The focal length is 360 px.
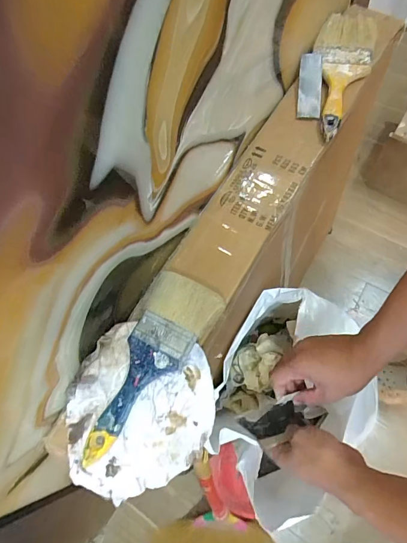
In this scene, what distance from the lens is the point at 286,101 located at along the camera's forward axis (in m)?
0.541

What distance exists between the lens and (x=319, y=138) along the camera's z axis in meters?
0.513

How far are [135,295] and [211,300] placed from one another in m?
0.105

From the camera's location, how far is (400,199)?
1283 millimetres

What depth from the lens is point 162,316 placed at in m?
0.449

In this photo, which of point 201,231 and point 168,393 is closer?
point 168,393

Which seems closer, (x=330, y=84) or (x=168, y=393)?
(x=168, y=393)

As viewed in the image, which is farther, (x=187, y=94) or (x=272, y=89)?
(x=272, y=89)

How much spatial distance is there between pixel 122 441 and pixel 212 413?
10.3 cm

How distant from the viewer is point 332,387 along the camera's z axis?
0.448 m

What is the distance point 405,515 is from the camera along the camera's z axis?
342 mm

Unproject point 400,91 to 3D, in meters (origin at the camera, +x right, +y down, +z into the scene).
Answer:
(0.827, -0.762, 1.375)

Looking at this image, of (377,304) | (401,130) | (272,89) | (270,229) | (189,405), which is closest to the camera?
(189,405)

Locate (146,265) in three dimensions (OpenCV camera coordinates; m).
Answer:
(-0.073, -0.011, 0.485)

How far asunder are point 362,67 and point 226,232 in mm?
346

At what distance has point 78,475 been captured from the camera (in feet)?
1.377

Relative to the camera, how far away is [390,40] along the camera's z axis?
55.9cm

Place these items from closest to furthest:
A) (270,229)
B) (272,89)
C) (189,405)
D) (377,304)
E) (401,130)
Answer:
(189,405), (270,229), (272,89), (401,130), (377,304)

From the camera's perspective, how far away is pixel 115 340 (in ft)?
1.509

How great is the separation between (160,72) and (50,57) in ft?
0.462

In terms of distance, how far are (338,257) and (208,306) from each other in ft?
3.333

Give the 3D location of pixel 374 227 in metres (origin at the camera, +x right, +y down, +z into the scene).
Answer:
(0.658, -0.170, 1.307)

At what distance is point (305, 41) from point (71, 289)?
2.326 feet
